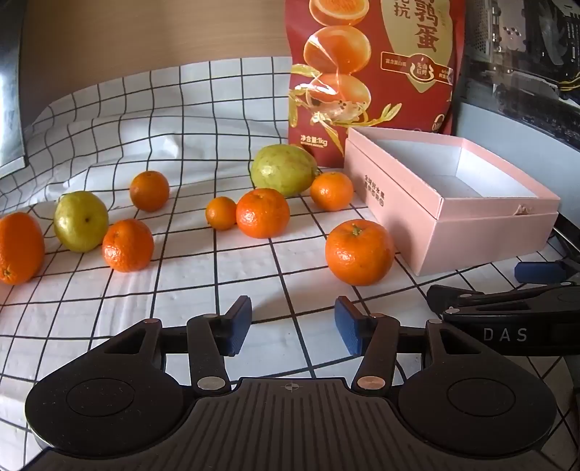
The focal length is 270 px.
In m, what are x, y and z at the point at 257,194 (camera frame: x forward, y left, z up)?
(0.223, 0.027, 0.037)

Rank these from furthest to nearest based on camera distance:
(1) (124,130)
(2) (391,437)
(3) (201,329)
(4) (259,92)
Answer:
(4) (259,92) > (1) (124,130) > (3) (201,329) > (2) (391,437)

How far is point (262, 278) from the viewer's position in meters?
0.20

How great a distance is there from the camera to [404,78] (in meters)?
0.29

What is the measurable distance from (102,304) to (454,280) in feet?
0.90

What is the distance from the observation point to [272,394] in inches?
2.20

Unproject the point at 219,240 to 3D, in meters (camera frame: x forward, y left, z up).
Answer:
(0.233, 0.062, -0.001)

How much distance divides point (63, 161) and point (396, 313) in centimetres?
47.0

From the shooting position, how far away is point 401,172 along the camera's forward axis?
0.20m

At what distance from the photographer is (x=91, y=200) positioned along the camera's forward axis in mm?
205

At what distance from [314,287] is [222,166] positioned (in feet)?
0.78

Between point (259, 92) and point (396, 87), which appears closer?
point (396, 87)

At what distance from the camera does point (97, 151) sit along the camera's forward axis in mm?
308

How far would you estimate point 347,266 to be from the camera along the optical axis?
169 mm

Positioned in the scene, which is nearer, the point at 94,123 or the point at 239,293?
the point at 239,293

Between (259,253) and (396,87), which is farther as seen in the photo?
(396,87)

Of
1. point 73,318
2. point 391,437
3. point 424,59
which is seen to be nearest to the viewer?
point 391,437

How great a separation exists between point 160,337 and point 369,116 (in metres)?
0.34

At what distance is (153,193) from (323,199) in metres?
0.18

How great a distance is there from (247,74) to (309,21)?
0.420 ft

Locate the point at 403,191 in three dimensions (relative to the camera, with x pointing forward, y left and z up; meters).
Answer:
(0.201, -0.090, 0.038)

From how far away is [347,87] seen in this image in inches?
11.86

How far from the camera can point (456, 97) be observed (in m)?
0.36
